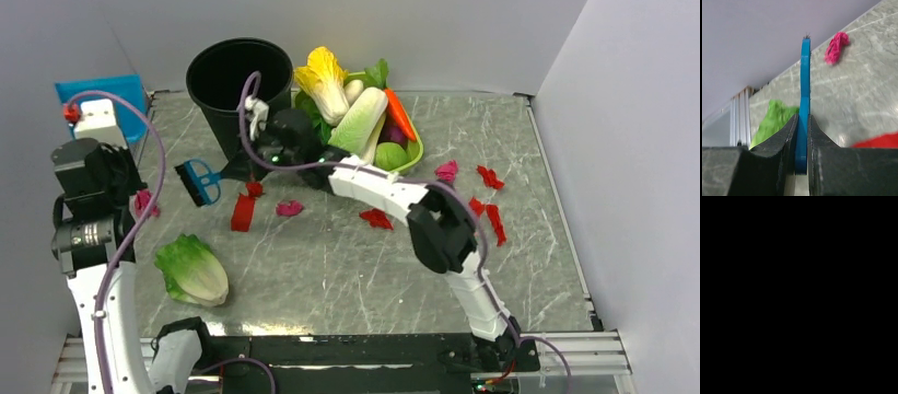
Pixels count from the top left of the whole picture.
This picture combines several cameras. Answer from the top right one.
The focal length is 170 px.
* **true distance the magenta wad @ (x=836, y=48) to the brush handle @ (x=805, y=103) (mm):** 255
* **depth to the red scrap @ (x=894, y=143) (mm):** 253
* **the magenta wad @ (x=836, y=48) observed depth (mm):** 367
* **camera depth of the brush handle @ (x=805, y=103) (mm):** 154
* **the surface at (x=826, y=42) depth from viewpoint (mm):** 431
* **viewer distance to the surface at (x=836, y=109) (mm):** 342
